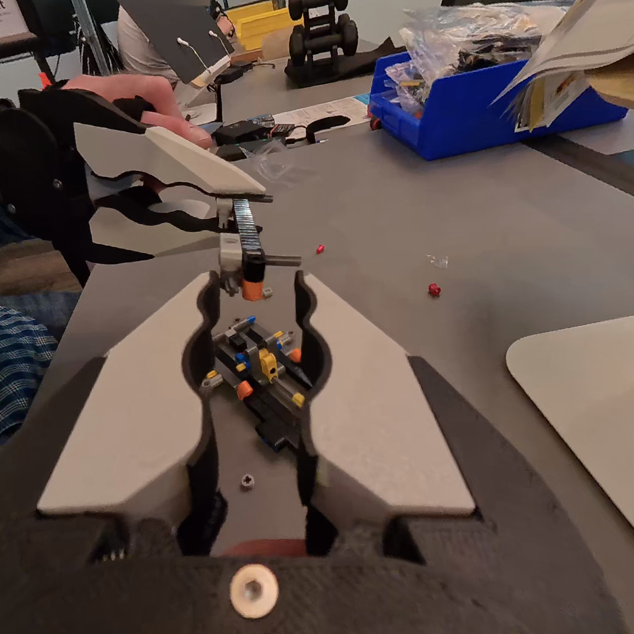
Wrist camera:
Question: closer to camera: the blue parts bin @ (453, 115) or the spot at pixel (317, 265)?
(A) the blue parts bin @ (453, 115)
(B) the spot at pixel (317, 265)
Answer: B

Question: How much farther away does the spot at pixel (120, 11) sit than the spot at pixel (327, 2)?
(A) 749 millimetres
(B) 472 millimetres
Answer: A

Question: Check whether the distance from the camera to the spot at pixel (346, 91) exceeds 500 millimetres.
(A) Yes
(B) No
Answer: A

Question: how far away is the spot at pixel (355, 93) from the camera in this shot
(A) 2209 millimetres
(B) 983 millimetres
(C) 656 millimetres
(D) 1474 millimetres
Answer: B

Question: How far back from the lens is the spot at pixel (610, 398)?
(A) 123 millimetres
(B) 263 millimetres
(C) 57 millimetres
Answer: B

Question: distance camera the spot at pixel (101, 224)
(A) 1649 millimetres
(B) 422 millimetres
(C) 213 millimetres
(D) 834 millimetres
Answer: C

